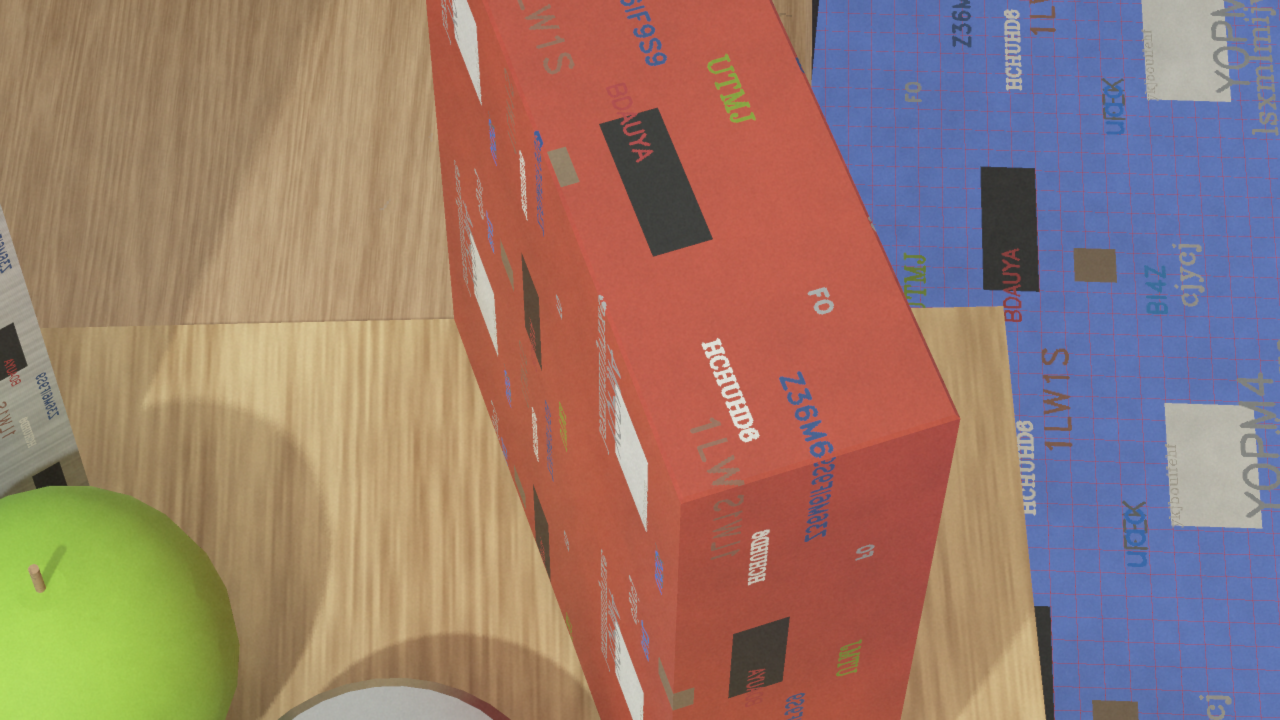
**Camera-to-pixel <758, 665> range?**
0.670 meters.

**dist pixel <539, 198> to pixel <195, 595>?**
0.157 meters.

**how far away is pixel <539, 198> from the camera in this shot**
0.650 meters.

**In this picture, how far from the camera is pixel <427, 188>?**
0.882 meters.

